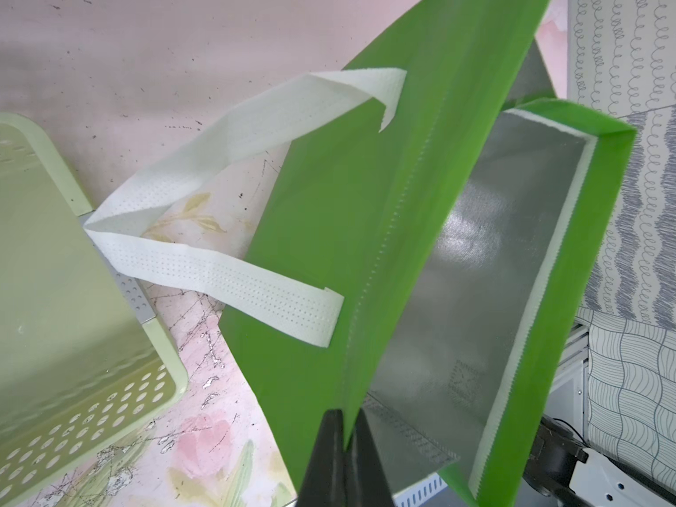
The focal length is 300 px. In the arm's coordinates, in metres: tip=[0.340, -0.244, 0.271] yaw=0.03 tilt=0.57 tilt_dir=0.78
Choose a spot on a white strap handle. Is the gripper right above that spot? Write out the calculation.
White strap handle: pixel (299, 299)
Where the gripper would land: (315, 388)
Error right in the image ≈ -0.003 m
Error up in the image ≈ 0.032 m
Image right, in the arm's axes = (cos(yaw), sin(yaw)) = (cos(0.03), sin(0.03)) = (1.000, 0.030)
Image up, in the arm's axes = (-sin(yaw), cos(yaw)) = (-0.030, 1.000)
Move = error right × image right + error up × image up = -0.003 × (1.000, 0.030) + 0.032 × (-0.030, 1.000) = (-0.004, 0.032) m
Goal = tip + move = (0.340, -0.244) + (-0.004, 0.032) = (0.336, -0.212) m
Length of the move = √((-0.004)² + 0.032²) = 0.032 m
Lined up (within 0.02 m)? 0.032 ≥ 0.02, so no
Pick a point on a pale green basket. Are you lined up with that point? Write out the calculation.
Pale green basket: pixel (54, 367)
Where the gripper would land: (315, 388)
Error right in the image ≈ -0.162 m
Error up in the image ≈ -0.055 m (as if seen from straight overhead; perspective puts the point's pixel above the landing spot)
Image right, in the arm's axes = (cos(yaw), sin(yaw)) = (cos(0.03), sin(0.03)) = (1.000, 0.030)
Image up, in the arm's axes = (-sin(yaw), cos(yaw)) = (-0.030, 1.000)
Move = error right × image right + error up × image up = -0.162 × (1.000, 0.030) + (-0.055) × (-0.030, 1.000) = (-0.160, -0.060) m
Goal = tip + move = (0.340, -0.244) + (-0.160, -0.060) = (0.180, -0.304) m
Length of the move = √((-0.160)² + (-0.060)²) = 0.171 m
Lined up (within 0.02 m)? 0.171 ≥ 0.02, so no
